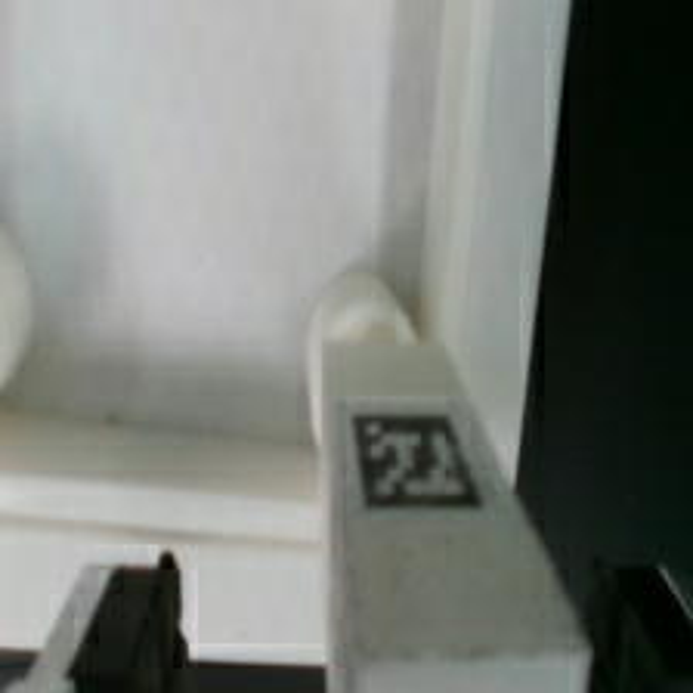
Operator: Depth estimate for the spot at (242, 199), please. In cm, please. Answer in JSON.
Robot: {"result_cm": 15.0}
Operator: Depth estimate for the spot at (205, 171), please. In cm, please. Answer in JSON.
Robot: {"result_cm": 14.8}
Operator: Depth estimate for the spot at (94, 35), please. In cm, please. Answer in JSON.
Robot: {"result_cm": 13.9}
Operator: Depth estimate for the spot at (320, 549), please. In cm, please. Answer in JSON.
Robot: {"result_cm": 14.0}
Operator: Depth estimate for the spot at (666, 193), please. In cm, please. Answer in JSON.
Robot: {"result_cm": 17.2}
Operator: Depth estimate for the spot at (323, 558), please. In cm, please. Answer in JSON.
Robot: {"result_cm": 12.1}
